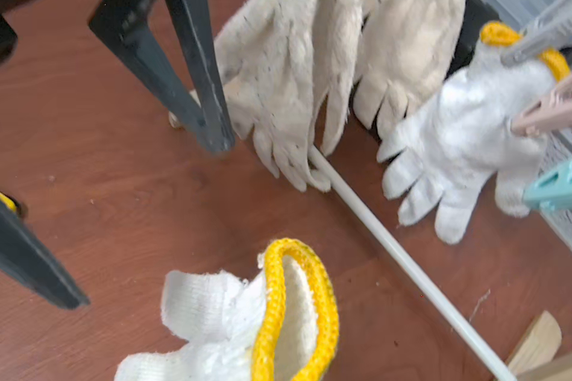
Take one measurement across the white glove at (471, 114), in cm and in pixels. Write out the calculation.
True size ≈ 18.3 cm
Edges: (438, 236), (490, 46)
Size in pixels = √((490 − 438)² + (236 − 46)²) = 197 px
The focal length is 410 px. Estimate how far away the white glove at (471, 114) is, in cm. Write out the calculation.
Depth = focal length × true size ÷ size in pixels = 410 × 18.3 ÷ 197 = 38.1 cm
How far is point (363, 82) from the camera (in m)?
0.449
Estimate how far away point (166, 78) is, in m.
0.176
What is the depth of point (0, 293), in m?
0.325
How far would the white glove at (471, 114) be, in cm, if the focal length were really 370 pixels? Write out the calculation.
Depth = focal length × true size ÷ size in pixels = 370 × 18.3 ÷ 197 = 34.4 cm
